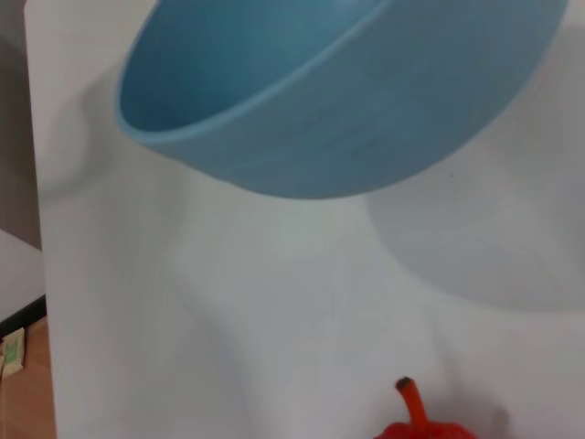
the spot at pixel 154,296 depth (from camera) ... 304 millimetres
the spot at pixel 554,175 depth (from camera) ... 229 millimetres
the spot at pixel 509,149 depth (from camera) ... 243 millimetres
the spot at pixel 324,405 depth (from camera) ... 232 millimetres
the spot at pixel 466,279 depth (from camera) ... 227 millimetres
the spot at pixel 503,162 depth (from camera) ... 242 millimetres
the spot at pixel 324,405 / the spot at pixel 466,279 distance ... 79 millimetres
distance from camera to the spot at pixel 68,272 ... 345 millimetres
